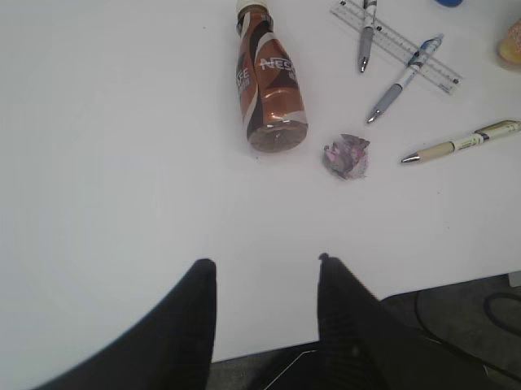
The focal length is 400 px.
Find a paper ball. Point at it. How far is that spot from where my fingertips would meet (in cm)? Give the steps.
Where the fingertips would meet: pixel (268, 286), depth: about 12.0 cm
Paper ball: pixel (348, 155), depth: about 37.5 cm
Ahead = object depth - fingertip depth = 37.5 - 12.0 = 25.5 cm
Right of the fingertips: about 7.9 cm
Down from the fingertips: about -5.6 cm
Distance = sqrt(ahead^2 + right^2 + down^2) = sqrt(25.5^2 + 7.9^2 + (-5.6)^2) = 27.3 cm
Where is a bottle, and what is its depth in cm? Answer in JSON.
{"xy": [269, 81], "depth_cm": 35.2}
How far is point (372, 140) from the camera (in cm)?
40.5
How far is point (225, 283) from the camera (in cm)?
34.7
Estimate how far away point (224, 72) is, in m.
0.419
